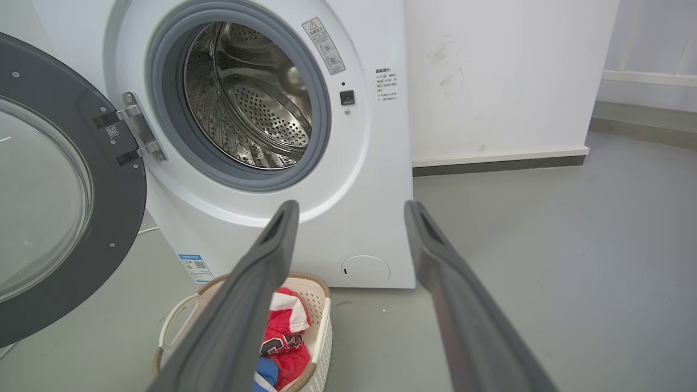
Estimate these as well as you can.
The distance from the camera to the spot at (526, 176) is 40.4in.
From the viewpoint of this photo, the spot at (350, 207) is 21.2in away.
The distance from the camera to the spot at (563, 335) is 20.8in.
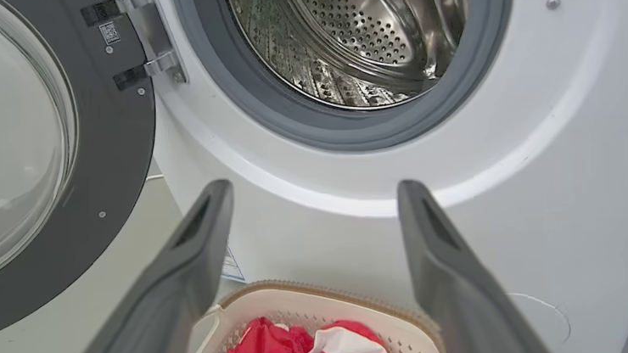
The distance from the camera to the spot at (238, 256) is 27.2in.
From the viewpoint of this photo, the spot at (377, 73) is 32.1in away.
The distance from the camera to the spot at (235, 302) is 22.0in.
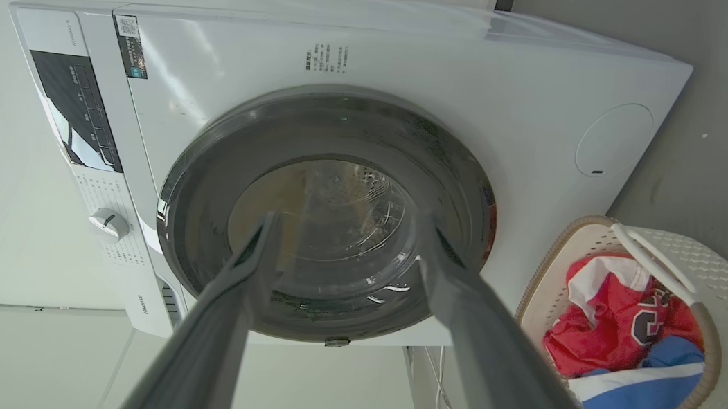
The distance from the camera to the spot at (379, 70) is 15.9in.
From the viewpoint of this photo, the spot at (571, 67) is 16.8in away.
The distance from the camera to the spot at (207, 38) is 14.2in.
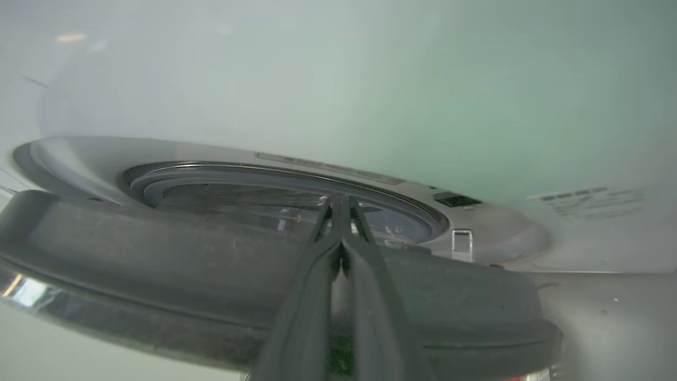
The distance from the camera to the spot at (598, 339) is 15.7in.
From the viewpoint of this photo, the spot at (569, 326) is 16.7in away.
